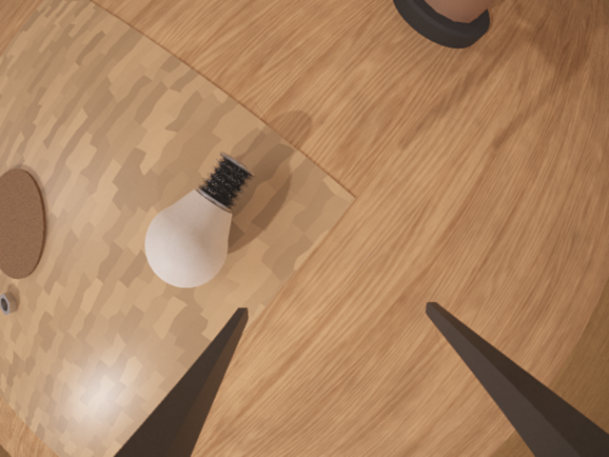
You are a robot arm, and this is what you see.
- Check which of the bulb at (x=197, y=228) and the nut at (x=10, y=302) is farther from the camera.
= nut
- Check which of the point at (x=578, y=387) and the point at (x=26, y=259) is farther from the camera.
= point at (x=578, y=387)
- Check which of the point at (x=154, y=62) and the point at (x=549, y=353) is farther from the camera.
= point at (x=549, y=353)
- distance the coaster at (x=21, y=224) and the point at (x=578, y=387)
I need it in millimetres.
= 2475
